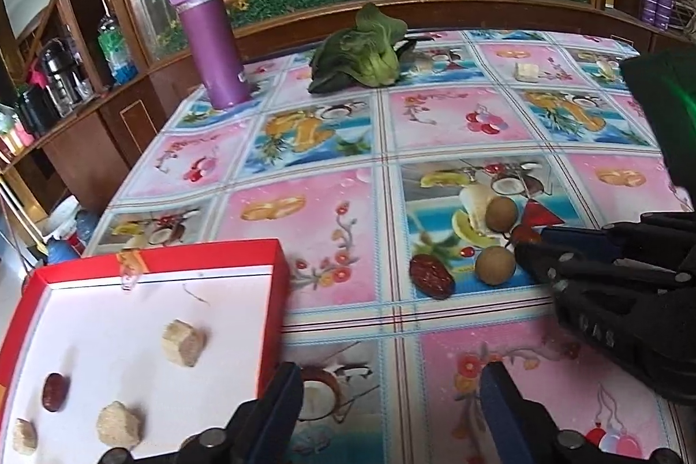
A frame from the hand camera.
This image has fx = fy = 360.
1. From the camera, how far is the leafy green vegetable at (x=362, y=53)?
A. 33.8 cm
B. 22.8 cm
A
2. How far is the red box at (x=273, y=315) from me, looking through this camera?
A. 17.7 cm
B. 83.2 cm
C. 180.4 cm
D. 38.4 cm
A
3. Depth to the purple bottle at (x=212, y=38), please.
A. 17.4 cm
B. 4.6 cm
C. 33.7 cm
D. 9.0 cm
C
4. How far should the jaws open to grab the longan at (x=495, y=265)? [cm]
2.2 cm.
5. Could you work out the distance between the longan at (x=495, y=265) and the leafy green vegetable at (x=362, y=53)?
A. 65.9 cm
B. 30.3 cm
B
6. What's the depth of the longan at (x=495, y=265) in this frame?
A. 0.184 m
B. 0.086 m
A
